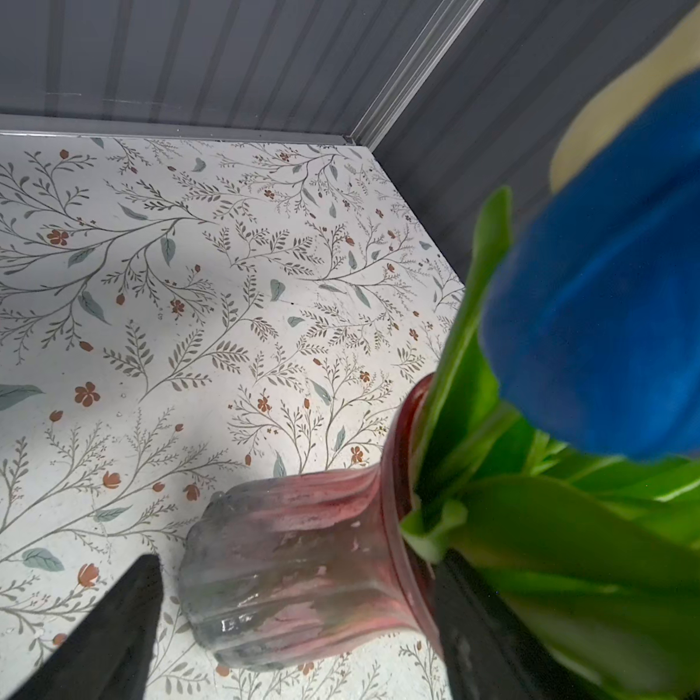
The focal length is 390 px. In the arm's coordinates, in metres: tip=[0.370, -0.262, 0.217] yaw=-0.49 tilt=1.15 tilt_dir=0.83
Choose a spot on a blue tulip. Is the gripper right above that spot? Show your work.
Blue tulip: at (686, 293)
Going straight down, the gripper lands at: (133, 617)
Error right in the picture ≈ -0.005 m (measured in the arm's xy plane; from this camera angle, the point appears right of the landing spot)
Error up in the picture ≈ 0.012 m
Picture right, in the arm's axes = (cos(yaw), sin(yaw)) = (cos(-0.49), sin(-0.49)) = (0.882, -0.471)
Picture up, in the arm's axes = (-sin(yaw), cos(yaw)) = (0.471, 0.882)
Move = error right × picture right + error up × picture up = -0.005 × (0.882, -0.471) + 0.012 × (0.471, 0.882) = (0.001, 0.013) m
New position = tip + move = (0.370, -0.262) + (0.001, 0.013) = (0.371, -0.249) m
Distance to move = √(0.001² + 0.013²) = 0.013 m
Lined up (within 0.02 m)? 0.013 < 0.02, so yes
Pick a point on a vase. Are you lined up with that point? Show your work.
Vase: at (301, 572)
Going straight down, the gripper lands at: (133, 617)
Error right in the picture ≈ 0.044 m
Error up in the picture ≈ 0.011 m
Picture right, in the arm's axes = (cos(yaw), sin(yaw)) = (cos(-0.49), sin(-0.49)) = (0.882, -0.471)
Picture up, in the arm's axes = (-sin(yaw), cos(yaw)) = (0.471, 0.882)
Move = error right × picture right + error up × picture up = 0.044 × (0.882, -0.471) + 0.011 × (0.471, 0.882) = (0.044, -0.011) m
New position = tip + move = (0.370, -0.262) + (0.044, -0.011) = (0.414, -0.273) m
Distance to move = √(0.044² + (-0.011)²) = 0.045 m
Lined up (within 0.02 m)? 0.045 ≥ 0.02, so no
